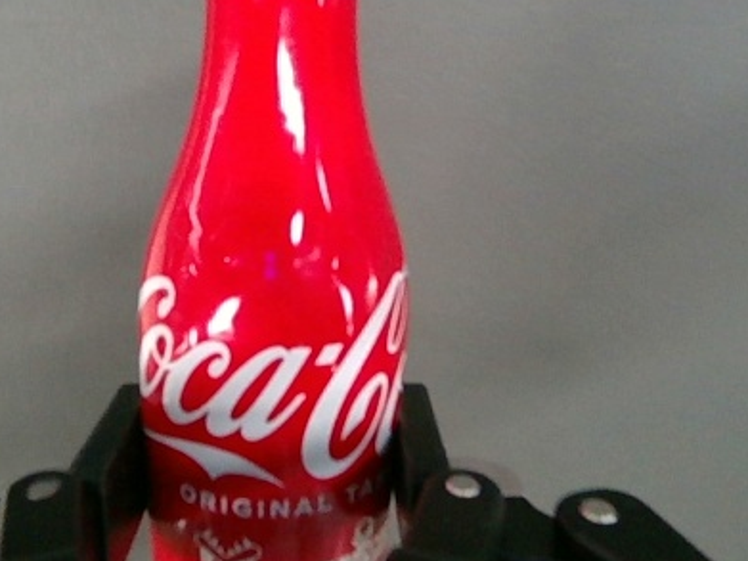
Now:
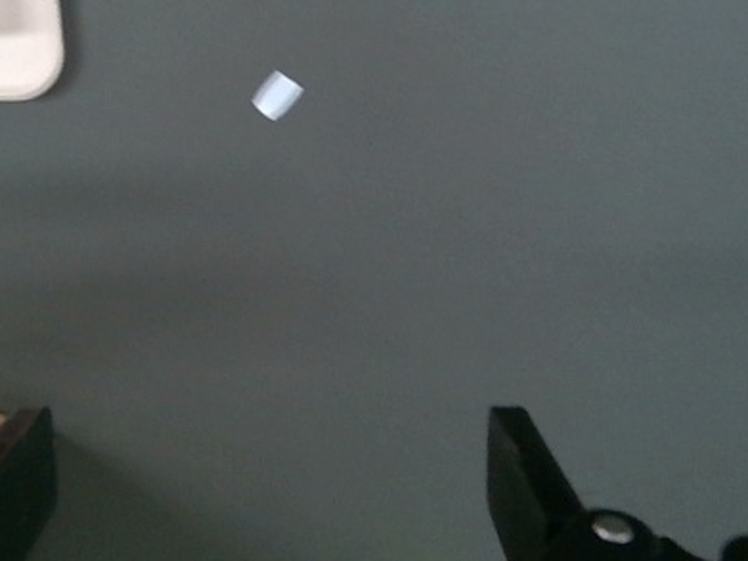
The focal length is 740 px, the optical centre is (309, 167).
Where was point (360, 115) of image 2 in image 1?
hidden
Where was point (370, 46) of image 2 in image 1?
hidden
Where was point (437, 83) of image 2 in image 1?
[457, 155]
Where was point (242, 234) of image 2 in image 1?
hidden
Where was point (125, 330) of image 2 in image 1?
out of view
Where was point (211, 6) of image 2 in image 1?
[74, 163]
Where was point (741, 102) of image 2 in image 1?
out of view
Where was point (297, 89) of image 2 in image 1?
hidden
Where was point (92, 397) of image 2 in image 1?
out of view
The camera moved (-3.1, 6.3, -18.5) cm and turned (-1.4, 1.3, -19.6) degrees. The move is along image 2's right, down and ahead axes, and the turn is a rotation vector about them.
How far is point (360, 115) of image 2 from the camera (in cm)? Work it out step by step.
In image 1: hidden, so can't triangulate
Depth ≈ 49.8 cm
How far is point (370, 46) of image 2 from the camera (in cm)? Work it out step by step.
In image 1: hidden, so can't triangulate
Depth ≈ 48.7 cm
